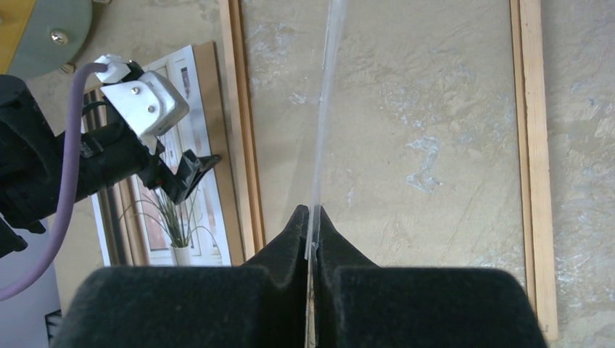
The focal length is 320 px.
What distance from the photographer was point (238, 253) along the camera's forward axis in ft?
1.45

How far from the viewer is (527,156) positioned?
0.29 metres

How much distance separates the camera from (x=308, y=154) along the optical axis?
385mm

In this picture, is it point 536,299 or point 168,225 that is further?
point 168,225

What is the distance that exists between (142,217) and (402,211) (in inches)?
16.58

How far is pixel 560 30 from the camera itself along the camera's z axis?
272 mm

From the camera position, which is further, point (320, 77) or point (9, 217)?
point (320, 77)

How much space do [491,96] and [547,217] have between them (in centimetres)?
12.4

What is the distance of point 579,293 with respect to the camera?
285mm

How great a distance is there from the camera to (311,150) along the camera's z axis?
38.3cm

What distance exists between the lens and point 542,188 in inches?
11.34

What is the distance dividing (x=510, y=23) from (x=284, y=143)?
0.26 m

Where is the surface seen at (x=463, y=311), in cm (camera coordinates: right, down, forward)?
(1.5, 1.3, 3.2)

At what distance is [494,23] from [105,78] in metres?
0.34

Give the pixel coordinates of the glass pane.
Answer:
(323,109)

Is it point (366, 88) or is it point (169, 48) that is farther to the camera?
point (169, 48)

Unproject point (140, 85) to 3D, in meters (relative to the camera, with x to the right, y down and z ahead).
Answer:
(-0.142, -0.077, 0.257)

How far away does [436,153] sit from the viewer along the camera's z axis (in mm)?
325
